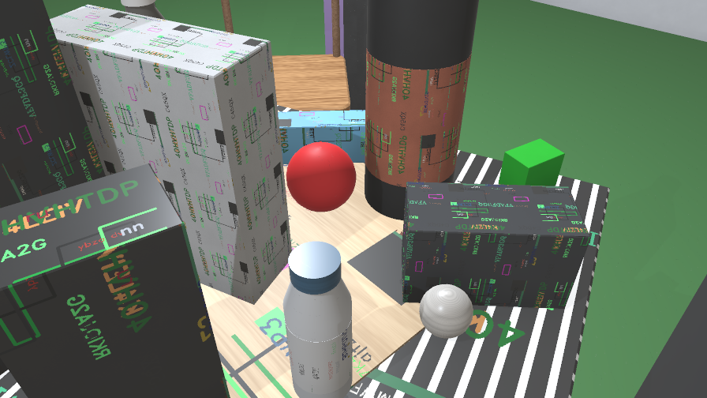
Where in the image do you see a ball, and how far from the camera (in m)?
[320,177], 0.478 m

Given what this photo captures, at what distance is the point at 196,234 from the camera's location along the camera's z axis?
16.06 inches

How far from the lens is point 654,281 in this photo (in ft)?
5.646

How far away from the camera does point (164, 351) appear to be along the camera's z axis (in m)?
0.296

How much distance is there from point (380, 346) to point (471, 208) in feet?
0.407

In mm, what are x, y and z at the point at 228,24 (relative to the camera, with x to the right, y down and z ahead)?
(-439, -614, 1877)

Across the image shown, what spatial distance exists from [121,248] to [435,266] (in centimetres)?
23.4

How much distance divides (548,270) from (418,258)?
98 millimetres

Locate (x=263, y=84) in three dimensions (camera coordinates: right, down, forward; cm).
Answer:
(-6.0, -7.6, 35.6)

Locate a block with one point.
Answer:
[532,164]

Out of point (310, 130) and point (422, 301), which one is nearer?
point (422, 301)

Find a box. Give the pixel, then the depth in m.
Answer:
[492, 242], 0.386 m

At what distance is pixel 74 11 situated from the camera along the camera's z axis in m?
0.392

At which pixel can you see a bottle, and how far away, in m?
(318, 322), 0.309 m

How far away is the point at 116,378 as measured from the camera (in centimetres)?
28.7

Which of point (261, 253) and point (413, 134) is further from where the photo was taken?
point (413, 134)

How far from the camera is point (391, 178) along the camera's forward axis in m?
0.486

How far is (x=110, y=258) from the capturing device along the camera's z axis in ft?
0.804

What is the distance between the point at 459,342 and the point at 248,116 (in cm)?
22.8

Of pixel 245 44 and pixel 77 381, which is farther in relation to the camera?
pixel 245 44

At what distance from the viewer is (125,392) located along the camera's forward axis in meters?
0.297
